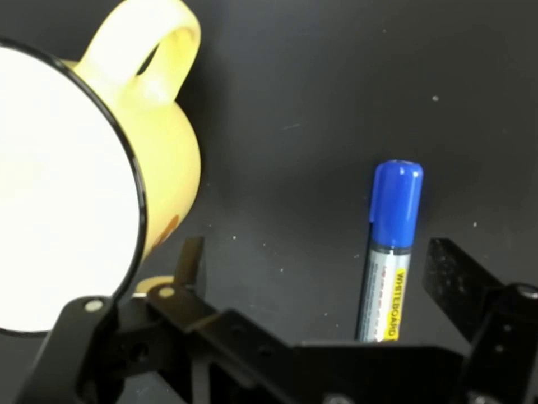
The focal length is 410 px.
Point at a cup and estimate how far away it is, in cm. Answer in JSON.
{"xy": [40, 164], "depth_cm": 11.9}
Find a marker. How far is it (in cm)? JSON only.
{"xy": [399, 174], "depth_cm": 17.5}
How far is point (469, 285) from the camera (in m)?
0.130
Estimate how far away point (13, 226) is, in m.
0.127
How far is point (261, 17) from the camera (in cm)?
17.8
